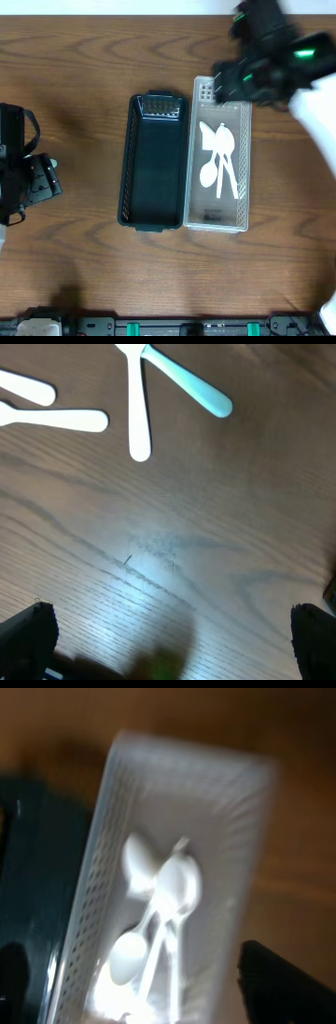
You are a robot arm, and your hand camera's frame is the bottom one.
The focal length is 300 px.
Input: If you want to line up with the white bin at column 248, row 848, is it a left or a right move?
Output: Confirmed: right.
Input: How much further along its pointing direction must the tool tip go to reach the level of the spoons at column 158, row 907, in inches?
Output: Close to 8.2 in.
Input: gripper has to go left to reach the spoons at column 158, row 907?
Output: No.
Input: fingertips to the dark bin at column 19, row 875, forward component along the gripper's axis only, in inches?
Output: Roughly 9.4 in.
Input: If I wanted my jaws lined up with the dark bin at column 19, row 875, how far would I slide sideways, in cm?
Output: From here, 12.9 cm to the left.
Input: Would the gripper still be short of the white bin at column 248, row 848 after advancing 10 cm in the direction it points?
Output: Yes.
